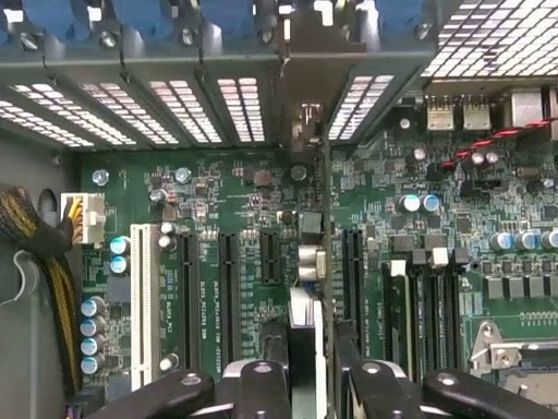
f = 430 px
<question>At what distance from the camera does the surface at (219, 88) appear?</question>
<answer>Depth: 13.2 cm.</answer>
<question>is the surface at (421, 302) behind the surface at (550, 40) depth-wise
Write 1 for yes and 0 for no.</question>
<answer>1</answer>
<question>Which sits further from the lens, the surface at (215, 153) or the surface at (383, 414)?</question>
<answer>The surface at (215, 153) is farther.</answer>
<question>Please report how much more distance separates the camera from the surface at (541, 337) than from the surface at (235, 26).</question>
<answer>10.7 cm.</answer>
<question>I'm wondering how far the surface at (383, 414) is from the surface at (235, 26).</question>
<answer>My estimate is 9.3 cm.</answer>
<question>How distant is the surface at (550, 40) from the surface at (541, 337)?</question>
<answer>About 14.3 cm.</answer>
